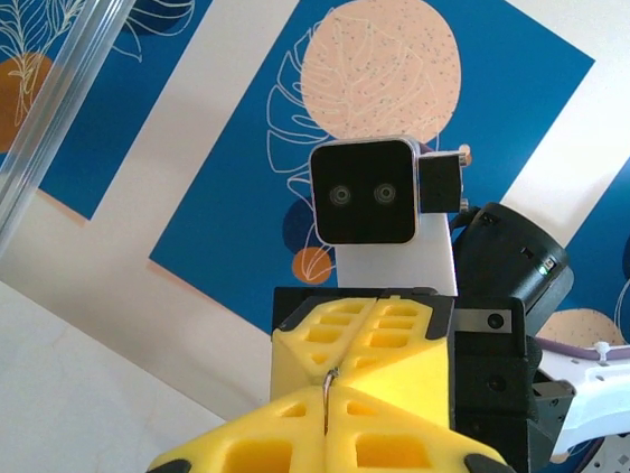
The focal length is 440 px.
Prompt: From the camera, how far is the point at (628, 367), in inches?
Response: 12.6 in

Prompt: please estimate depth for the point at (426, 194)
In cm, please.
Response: 17.3 cm

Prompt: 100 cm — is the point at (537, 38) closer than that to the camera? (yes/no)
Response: yes

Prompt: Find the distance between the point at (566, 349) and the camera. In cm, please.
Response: 32.5 cm

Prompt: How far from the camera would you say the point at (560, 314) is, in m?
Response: 0.676 m

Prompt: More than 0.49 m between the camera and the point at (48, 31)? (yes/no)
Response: yes

